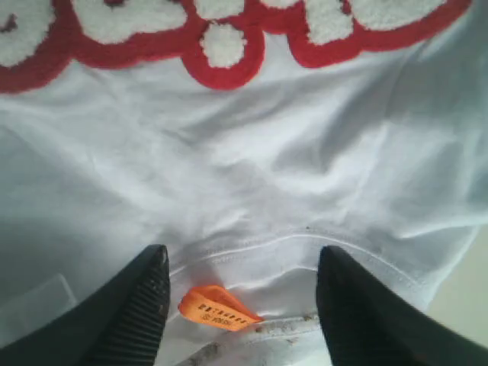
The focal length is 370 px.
[INFO] required vertical fingertip shift to the small orange tag located at (218, 309), wrist frame: Down 4.8 cm.
[INFO] hand lateral shift for the small orange tag located at (218, 309): Left 1.0 cm.
[INFO] range to the small orange tag located at (218, 309): 17.1 cm.
